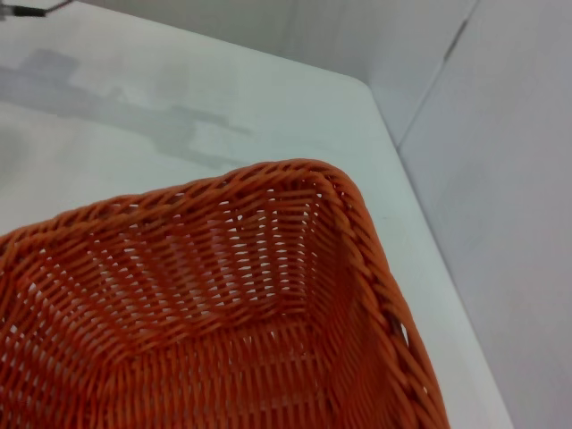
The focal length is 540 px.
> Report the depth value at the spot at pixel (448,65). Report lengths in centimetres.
54.2cm.
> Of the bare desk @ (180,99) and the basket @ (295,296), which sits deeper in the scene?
The bare desk.
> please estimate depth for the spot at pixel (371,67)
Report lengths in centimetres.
75.5cm.
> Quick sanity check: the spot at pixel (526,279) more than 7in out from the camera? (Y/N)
Y.
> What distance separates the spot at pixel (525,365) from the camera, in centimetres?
36.5cm.
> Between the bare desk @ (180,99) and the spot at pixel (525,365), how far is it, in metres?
0.409m.
